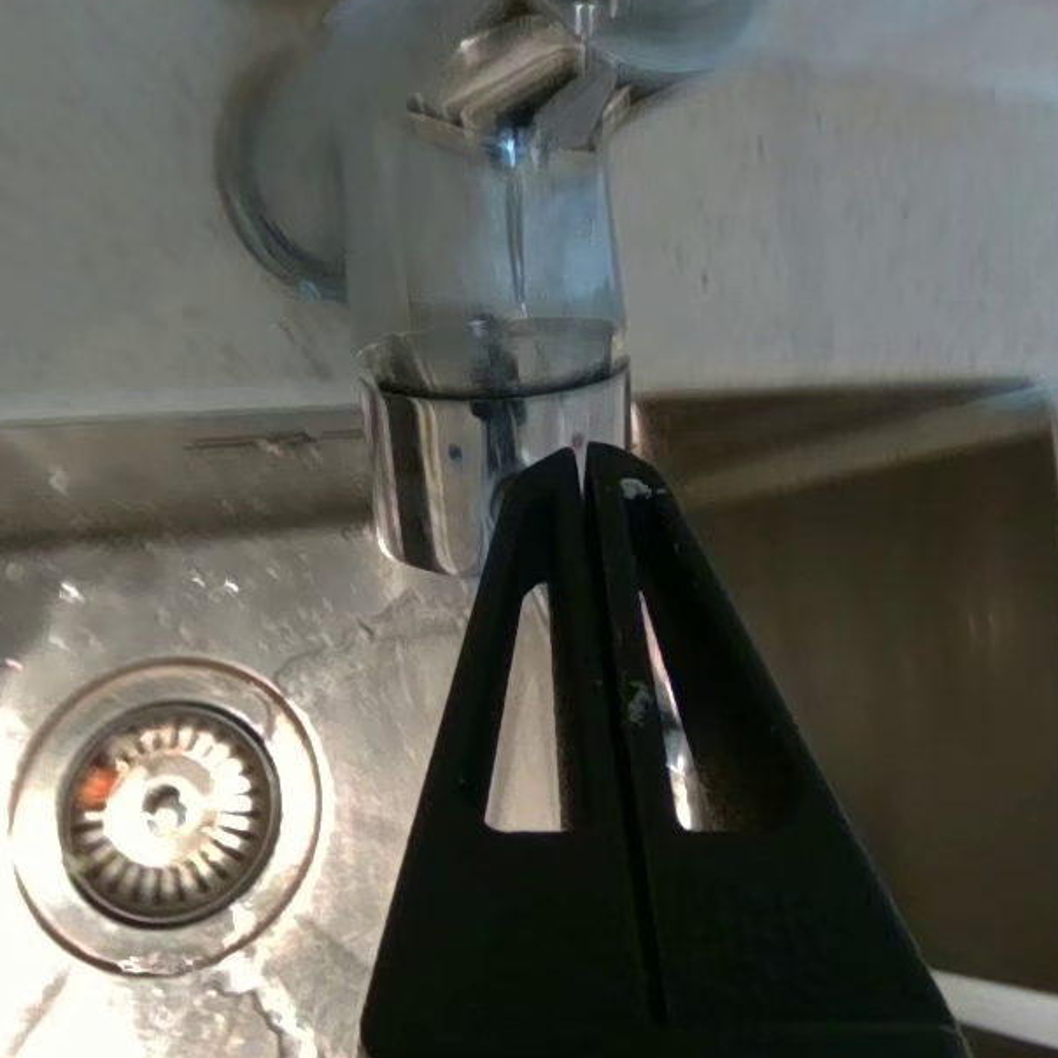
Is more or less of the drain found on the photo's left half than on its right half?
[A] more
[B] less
[A] more
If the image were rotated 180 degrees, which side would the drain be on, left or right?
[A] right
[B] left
[A] right
